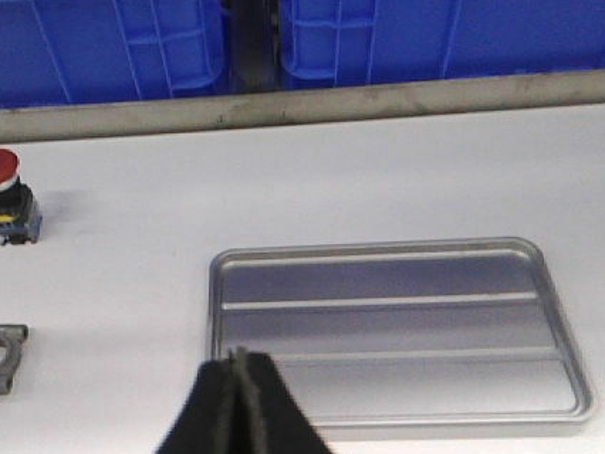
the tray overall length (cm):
23.2
